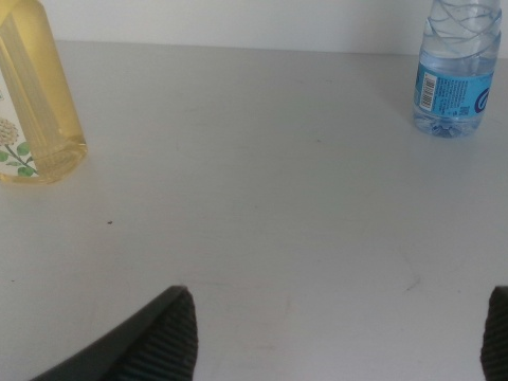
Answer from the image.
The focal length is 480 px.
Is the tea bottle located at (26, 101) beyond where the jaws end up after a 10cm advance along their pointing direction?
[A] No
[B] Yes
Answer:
B
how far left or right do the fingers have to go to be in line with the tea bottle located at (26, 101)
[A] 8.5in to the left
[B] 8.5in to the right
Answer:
A
